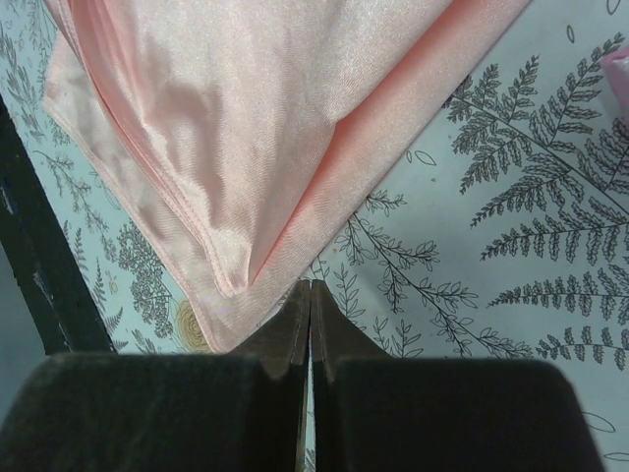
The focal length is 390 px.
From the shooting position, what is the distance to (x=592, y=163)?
0.12m

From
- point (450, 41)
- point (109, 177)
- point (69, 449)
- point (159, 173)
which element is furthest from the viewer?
point (109, 177)

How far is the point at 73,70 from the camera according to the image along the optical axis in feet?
0.81

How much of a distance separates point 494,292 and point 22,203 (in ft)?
1.29

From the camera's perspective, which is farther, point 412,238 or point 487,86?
point 412,238

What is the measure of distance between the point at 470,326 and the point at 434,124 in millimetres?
78

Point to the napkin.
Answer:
(226, 118)

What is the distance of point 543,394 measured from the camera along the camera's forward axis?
31mm

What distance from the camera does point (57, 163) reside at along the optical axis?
29.8 centimetres

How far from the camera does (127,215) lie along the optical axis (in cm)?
26.0

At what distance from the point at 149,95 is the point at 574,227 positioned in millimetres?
215

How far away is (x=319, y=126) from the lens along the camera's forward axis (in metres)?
0.15

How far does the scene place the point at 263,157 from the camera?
0.18 metres

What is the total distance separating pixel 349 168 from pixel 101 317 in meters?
0.25

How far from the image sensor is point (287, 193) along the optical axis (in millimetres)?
175

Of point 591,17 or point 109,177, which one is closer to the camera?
point 591,17

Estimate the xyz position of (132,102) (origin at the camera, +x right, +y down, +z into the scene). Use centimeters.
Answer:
(-10.8, -8.1, 22.6)

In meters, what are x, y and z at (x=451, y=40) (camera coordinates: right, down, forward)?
(0.047, -0.069, 0.133)
